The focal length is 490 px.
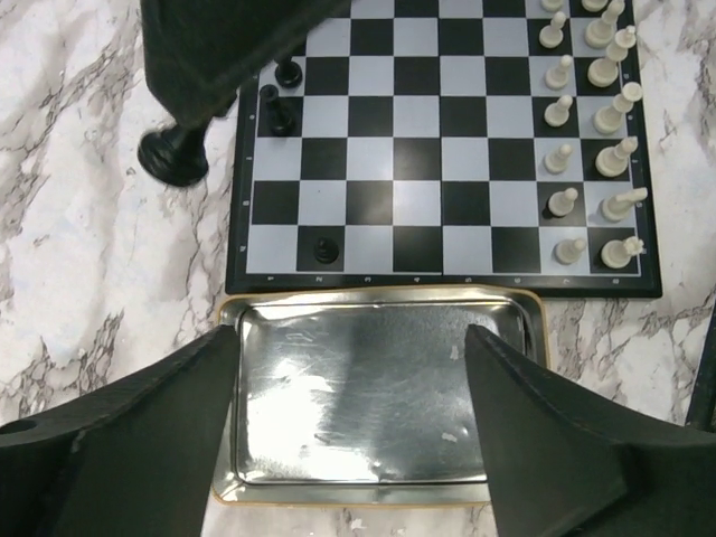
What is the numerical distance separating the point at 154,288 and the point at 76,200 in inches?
3.58

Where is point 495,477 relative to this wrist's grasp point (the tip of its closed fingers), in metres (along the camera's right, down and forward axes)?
(0.035, 0.029, -0.036)

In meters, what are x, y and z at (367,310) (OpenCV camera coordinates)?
(0.007, 0.028, 0.323)

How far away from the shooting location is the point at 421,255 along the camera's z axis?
317mm

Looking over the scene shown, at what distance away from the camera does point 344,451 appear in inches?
12.08

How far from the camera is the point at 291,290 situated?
319 millimetres

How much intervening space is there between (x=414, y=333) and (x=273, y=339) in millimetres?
94

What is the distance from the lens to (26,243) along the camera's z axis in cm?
35.2

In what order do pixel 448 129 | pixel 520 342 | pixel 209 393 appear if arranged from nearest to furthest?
pixel 209 393
pixel 520 342
pixel 448 129

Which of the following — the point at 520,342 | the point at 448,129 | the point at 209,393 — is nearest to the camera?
the point at 209,393

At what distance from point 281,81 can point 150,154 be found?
0.242 metres

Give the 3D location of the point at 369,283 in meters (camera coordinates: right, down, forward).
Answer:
(0.008, 0.010, 0.315)

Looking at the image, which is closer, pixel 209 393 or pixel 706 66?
pixel 209 393

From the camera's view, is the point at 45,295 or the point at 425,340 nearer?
the point at 425,340

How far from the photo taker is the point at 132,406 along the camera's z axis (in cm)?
8.5

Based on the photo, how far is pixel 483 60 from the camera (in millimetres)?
343

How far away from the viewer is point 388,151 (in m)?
0.333

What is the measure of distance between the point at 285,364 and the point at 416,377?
86mm

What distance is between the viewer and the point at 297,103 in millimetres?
344

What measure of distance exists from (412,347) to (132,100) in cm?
27.8

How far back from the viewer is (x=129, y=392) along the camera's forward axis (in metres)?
0.092

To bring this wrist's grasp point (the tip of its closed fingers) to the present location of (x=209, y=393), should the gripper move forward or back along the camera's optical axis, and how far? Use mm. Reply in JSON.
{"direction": "back", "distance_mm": 27}

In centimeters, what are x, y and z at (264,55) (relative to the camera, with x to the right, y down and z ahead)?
(-1.9, -4.3, 9.8)

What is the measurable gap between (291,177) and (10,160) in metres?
0.217

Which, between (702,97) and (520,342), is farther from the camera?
(702,97)

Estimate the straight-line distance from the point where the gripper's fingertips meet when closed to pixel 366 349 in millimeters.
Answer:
174

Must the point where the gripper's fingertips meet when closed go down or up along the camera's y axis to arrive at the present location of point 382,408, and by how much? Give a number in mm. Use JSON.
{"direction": "down", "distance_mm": 70}
